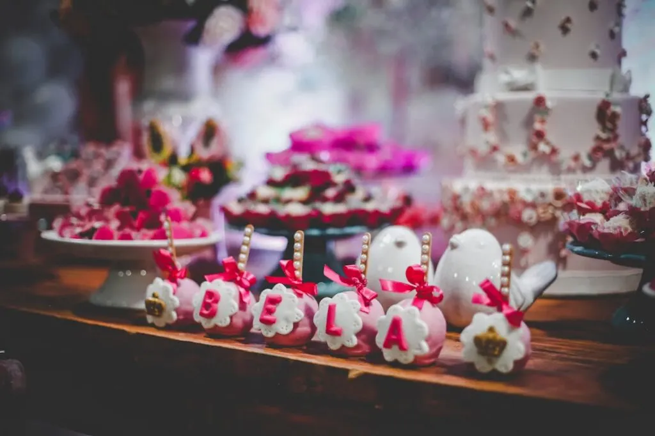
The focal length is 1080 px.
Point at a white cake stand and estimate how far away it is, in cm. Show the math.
Pixel: (125, 264)
Edge pixels: (41, 237), (219, 238)
Size in the image = √((219 − 41)² + (238 − 237)²) = 178 px
True size ≈ 22.0 cm
Depth = focal length × true size / size in the image = 1080 × 22.0 / 178 = 133.5 cm
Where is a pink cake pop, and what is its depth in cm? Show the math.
Pixel: (413, 318)
Edge pixels: (407, 364), (424, 234)
Size in the image = √((424 − 407)² + (364 − 234)²) = 131 px
True size ≈ 12.8 cm
Depth = focal length × true size / size in the image = 1080 × 12.8 / 131 = 105.5 cm
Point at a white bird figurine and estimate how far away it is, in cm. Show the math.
Pixel: (478, 268)
Edge pixels: (434, 274), (554, 278)
Size in the image = √((554 − 434)² + (278 − 274)²) = 120 px
True size ≈ 13.5 cm
Depth = focal length × true size / size in the image = 1080 × 13.5 / 120 = 121.5 cm
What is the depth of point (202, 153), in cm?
160.3
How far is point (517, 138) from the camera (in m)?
1.45
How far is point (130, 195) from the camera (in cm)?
135.3
